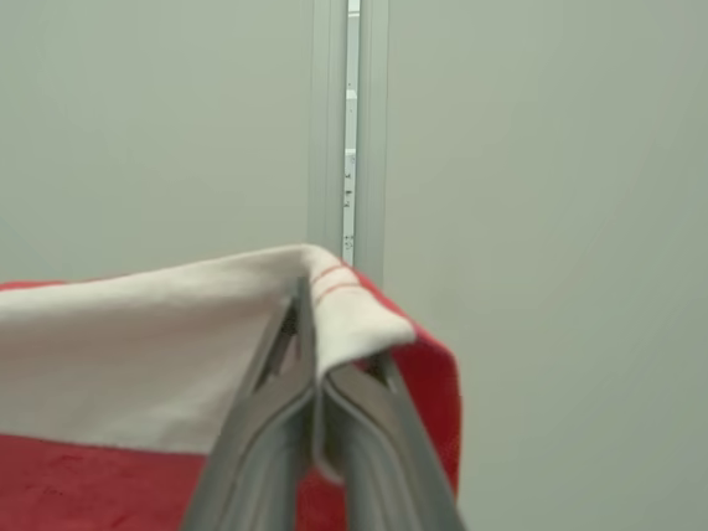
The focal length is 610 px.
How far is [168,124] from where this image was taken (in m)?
0.540

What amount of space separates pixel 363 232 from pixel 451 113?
0.403 ft

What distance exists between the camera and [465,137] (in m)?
0.509

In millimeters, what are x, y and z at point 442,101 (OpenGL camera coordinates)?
(72, 137, -516)

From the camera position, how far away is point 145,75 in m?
0.543

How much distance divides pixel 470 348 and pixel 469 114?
0.191 metres

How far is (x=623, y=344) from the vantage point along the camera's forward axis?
484 millimetres

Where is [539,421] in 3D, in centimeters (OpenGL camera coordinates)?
(14.4, -12.2, -49.7)

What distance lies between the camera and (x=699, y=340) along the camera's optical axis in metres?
0.476

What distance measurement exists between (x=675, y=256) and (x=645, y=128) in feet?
0.335

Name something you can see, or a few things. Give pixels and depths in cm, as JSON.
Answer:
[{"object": "pale wall", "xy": [685, 174], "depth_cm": 48.7}]

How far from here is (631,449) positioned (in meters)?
0.487

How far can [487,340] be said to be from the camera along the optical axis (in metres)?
0.502

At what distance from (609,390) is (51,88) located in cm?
55.4

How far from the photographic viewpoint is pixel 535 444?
500mm
